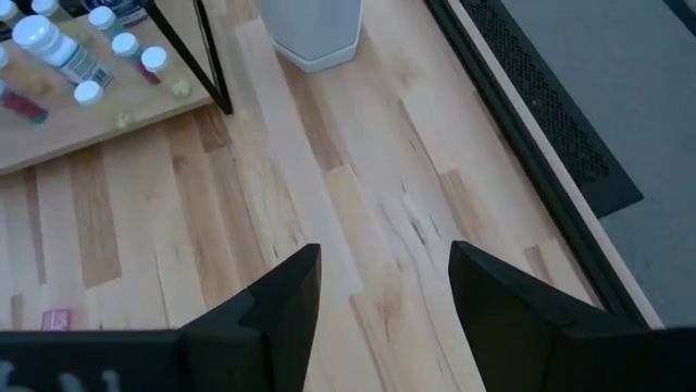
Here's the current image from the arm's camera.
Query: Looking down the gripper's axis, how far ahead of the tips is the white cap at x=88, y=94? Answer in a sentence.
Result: Measured along the approach axis, the fingertips are short of the white cap at x=88, y=94 by 28.0 cm.
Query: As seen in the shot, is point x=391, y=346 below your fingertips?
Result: Yes.
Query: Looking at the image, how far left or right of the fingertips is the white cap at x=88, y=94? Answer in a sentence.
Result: The sideways correction needed to align the end effector with the white cap at x=88, y=94 is 28.6 cm to the left.
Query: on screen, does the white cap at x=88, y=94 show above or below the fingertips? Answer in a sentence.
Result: In the image, the white cap at x=88, y=94 is above the fingertips.
